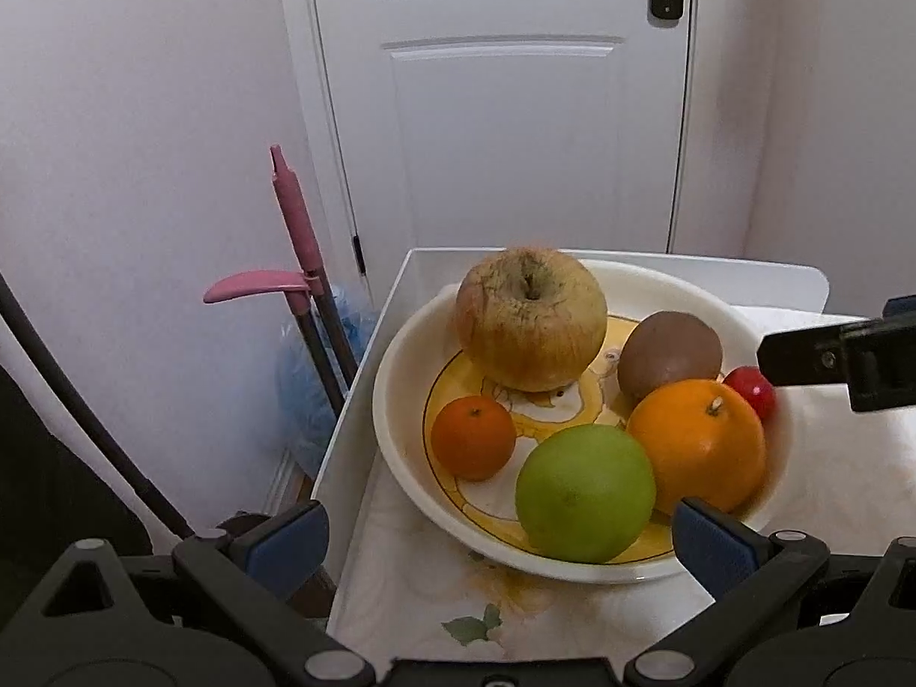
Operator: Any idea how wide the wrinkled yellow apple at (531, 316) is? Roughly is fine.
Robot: 71 mm
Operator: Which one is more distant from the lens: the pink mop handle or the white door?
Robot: the white door
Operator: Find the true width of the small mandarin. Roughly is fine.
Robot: 36 mm
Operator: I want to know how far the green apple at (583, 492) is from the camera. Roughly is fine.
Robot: 188 mm
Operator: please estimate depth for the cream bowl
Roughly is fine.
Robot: 260 mm
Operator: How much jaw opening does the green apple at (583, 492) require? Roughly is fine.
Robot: 52 mm
